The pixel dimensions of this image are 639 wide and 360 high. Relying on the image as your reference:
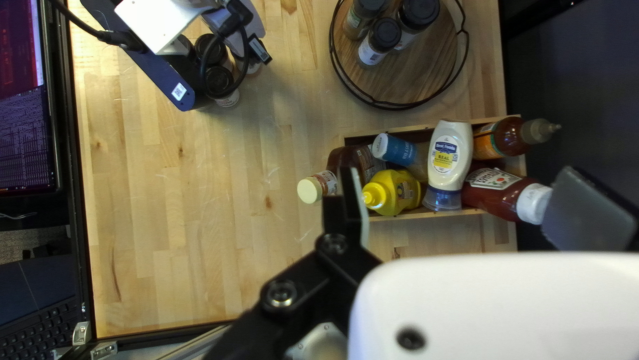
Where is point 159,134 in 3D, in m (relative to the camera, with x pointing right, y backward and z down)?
(-0.262, -0.599, -0.068)

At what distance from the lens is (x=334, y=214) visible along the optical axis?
141mm

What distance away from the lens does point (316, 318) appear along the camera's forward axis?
11.2cm

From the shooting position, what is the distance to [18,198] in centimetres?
61.6

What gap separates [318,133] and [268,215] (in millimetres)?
171

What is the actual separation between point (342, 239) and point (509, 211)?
42.9cm

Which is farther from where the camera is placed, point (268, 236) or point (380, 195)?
point (268, 236)

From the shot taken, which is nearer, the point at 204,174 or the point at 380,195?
the point at 380,195

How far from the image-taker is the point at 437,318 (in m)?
0.07

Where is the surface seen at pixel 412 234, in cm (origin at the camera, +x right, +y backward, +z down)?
(18.4, -64.4, 11.1)

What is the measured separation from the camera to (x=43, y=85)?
22.37 inches

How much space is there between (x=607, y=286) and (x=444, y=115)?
2.021ft

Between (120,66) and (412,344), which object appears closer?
(412,344)

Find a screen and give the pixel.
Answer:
[23, 100]

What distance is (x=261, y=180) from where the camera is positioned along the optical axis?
617 millimetres

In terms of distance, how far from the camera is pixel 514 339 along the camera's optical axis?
0.07 metres

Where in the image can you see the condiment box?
(433, 216)

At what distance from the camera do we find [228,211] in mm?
612

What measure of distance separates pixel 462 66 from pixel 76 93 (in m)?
0.66
